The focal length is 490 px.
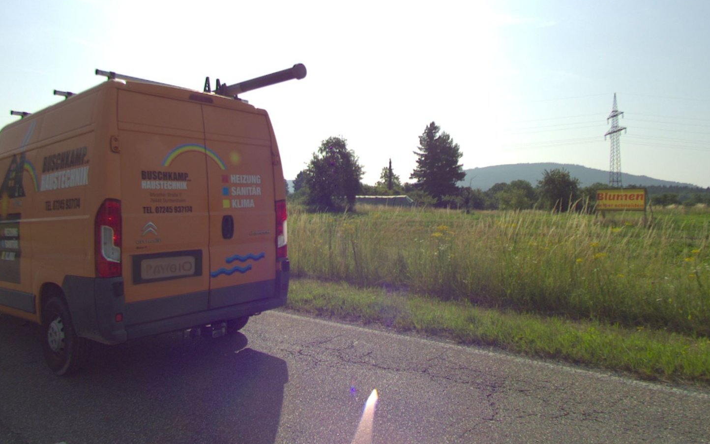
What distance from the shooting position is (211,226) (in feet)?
10.5

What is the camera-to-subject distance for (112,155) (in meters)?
3.57

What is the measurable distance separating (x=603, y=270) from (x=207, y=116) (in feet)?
17.9

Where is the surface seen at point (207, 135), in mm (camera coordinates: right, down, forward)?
(-999, -564, 3236)

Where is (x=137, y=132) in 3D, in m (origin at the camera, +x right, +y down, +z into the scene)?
(-1.53, -0.61, 3.35)

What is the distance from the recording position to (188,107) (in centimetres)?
309

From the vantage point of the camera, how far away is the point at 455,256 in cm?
755

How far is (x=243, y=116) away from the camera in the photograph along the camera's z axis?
3.48m

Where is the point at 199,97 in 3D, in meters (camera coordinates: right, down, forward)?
(-1.04, -0.80, 3.19)

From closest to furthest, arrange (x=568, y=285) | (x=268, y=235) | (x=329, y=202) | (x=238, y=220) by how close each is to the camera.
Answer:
(x=238, y=220) → (x=268, y=235) → (x=329, y=202) → (x=568, y=285)

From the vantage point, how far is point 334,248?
14.0ft

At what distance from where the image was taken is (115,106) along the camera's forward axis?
3.60 metres

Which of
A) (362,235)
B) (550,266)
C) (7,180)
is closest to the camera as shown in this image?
(362,235)

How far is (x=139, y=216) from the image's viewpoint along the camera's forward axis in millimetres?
3278

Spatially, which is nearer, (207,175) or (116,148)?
(207,175)

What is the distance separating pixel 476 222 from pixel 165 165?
255 inches

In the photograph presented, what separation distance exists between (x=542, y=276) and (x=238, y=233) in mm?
4735

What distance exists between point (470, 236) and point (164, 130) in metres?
6.08

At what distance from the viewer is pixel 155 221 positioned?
3159 mm

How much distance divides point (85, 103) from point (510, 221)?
582cm

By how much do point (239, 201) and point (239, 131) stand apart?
50 centimetres

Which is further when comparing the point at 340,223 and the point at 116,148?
the point at 340,223

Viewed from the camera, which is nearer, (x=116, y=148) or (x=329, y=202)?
(x=116, y=148)
